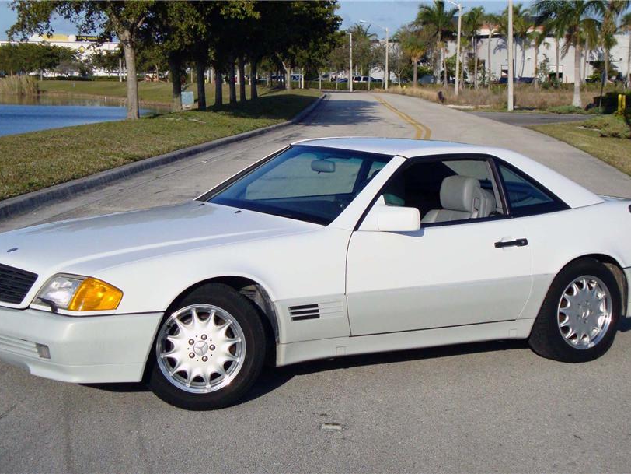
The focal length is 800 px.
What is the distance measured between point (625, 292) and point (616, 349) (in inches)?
19.2

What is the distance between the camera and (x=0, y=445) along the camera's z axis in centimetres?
405

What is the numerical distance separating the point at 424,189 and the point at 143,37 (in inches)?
1031

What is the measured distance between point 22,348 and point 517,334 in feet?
10.2

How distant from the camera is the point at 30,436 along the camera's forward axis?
4155 millimetres

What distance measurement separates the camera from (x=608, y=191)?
14.8 m

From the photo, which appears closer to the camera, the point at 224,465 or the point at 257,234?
the point at 224,465

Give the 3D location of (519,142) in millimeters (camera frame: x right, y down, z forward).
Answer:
(6421, -2984, 25272)

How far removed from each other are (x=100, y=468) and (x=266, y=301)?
1.33 meters

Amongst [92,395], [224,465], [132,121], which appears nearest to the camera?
[224,465]

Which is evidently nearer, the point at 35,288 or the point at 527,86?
the point at 35,288

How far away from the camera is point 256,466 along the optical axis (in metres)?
3.90

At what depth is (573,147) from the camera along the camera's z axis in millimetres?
24086

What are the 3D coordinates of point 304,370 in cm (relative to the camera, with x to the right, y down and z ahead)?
(-7, 87, 525)

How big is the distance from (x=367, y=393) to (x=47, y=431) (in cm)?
185

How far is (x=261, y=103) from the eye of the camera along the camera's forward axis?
137 feet

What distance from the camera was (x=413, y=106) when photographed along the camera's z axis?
4876 cm

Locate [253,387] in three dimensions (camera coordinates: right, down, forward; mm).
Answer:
(-380, 923, 4941)

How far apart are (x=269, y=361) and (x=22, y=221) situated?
6430 mm

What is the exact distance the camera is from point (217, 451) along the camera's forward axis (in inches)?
159

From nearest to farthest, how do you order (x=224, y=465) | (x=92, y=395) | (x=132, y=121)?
(x=224, y=465) < (x=92, y=395) < (x=132, y=121)

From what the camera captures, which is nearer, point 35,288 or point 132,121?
point 35,288

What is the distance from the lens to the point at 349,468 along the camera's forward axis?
392 cm
